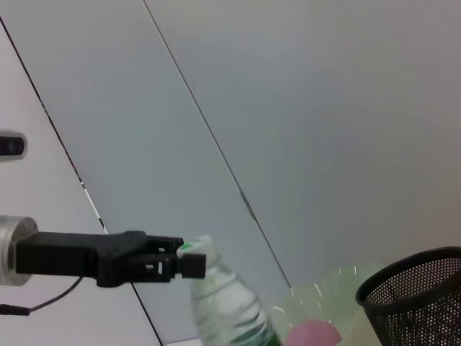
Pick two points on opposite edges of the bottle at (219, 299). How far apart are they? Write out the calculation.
Actual span ≈ 4.9 cm
Opposite edges: (192, 312), (248, 287)
Span in the image = √((248 − 192)² + (312 − 287)²) = 61 px
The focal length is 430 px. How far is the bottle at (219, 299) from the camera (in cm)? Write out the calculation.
Depth = focal length × actual span ÷ span in the image = 430 × 4.9 ÷ 61 = 34.5 cm
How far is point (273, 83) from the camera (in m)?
0.561
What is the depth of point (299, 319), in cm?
57.5
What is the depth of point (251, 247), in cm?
67.1
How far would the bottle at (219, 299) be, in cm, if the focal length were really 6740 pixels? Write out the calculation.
Depth = focal length × actual span ÷ span in the image = 6740 × 4.9 ÷ 61 = 541.4 cm
